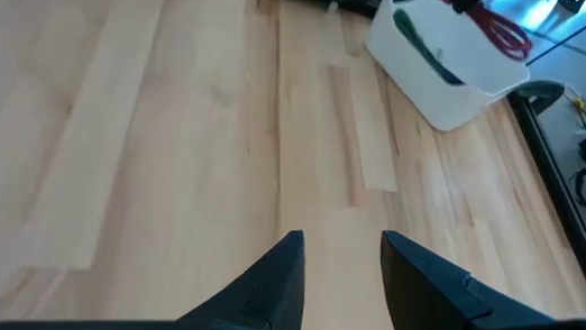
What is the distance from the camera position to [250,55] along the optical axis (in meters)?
0.429

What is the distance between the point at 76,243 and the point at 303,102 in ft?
0.848

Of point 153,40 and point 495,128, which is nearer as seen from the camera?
point 153,40

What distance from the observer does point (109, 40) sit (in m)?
0.373

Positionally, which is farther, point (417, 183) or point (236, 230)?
point (417, 183)

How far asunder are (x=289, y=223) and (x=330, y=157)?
94 millimetres

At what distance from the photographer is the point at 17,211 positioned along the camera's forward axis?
264 millimetres

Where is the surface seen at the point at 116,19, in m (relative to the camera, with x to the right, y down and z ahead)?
(-0.183, -0.150, 0.391)

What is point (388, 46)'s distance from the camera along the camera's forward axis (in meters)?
0.476

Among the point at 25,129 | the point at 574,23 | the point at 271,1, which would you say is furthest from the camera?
the point at 574,23

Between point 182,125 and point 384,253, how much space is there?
0.286m

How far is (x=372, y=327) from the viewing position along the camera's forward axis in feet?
0.980

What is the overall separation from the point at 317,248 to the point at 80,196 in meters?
0.195

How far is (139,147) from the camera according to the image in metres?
0.321

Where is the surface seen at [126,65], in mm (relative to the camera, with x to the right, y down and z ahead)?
(-161, -96, 363)

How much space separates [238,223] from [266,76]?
0.185 m

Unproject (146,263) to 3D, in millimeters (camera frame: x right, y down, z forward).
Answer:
(-109, 73, 272)

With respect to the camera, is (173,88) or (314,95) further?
(314,95)

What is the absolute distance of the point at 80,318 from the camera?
0.789 ft

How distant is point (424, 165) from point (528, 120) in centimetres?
24.0

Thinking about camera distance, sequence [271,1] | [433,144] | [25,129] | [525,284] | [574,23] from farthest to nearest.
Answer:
[574,23] → [271,1] → [433,144] → [525,284] → [25,129]

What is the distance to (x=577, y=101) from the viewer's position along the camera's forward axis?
2.551 metres

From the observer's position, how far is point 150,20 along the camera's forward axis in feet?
1.335
